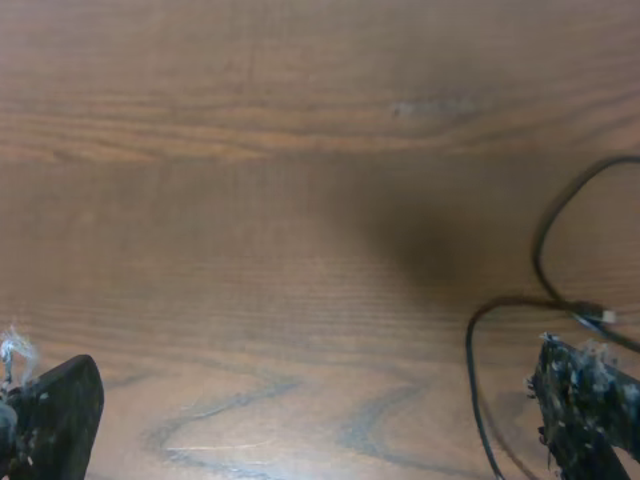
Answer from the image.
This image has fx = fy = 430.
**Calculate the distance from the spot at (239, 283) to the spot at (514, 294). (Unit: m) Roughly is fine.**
~0.20 m

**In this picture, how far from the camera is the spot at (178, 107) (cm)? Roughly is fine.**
~39 cm

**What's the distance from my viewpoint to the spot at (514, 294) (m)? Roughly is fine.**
~0.31 m

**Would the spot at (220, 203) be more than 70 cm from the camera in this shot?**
no

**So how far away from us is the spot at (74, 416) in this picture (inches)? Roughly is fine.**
~3 in

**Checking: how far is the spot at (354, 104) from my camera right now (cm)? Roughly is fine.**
~37 cm

